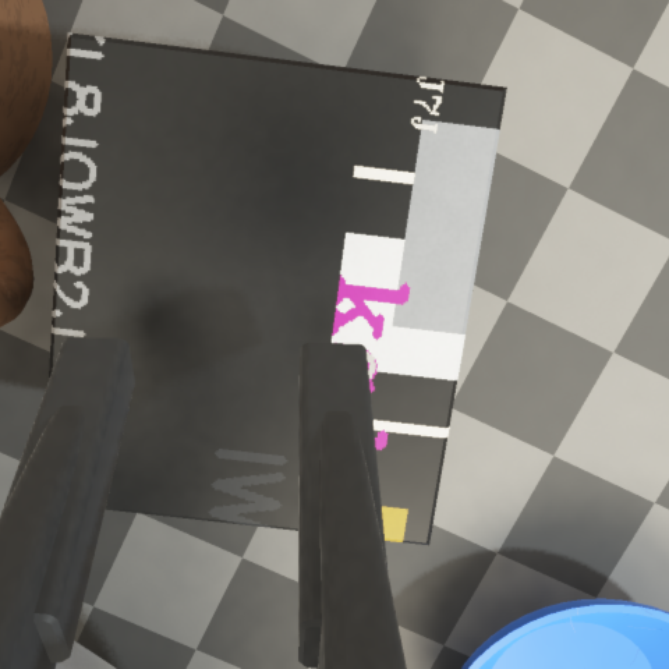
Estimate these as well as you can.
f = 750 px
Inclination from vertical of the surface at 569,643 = 90 degrees
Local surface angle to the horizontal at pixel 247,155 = 0 degrees
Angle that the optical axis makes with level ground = 78 degrees
